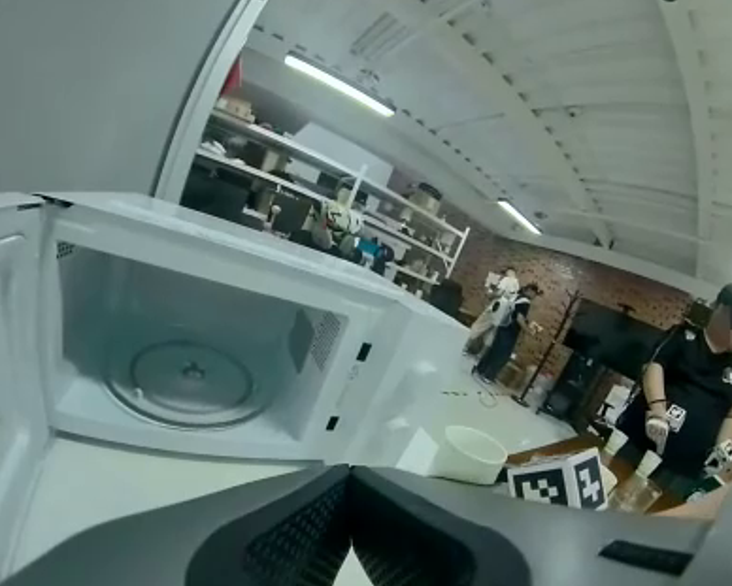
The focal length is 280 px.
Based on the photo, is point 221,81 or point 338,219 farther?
point 338,219

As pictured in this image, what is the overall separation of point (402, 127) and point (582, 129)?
2111mm

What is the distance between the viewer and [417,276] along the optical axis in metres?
4.02

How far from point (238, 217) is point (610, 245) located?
5.29m

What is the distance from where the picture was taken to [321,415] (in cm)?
30.7

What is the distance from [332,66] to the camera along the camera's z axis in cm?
279.4

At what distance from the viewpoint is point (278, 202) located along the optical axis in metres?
2.52

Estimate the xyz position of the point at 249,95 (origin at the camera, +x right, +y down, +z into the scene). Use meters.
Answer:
(-1.445, -2.565, 3.134)

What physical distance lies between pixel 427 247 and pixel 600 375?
2.94m

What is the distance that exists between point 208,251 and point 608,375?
448.6 centimetres

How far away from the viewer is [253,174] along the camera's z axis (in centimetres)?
274.7

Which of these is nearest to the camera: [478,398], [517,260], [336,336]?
[336,336]

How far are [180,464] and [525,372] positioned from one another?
4.90 metres

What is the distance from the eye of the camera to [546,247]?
460.0cm

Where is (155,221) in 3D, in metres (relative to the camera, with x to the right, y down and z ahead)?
(-0.162, -0.059, 0.189)

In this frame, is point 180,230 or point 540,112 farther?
point 540,112

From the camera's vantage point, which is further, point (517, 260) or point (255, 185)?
point (517, 260)

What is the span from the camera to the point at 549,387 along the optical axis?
11.550 ft

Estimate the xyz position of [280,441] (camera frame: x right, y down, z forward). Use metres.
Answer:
(-0.104, 0.180, 0.307)

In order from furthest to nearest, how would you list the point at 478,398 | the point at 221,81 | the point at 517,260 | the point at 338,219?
the point at 517,260
the point at 478,398
the point at 338,219
the point at 221,81

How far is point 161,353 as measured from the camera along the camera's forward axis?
0.36 m

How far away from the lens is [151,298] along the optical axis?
0.39m

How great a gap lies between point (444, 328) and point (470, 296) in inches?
221.03
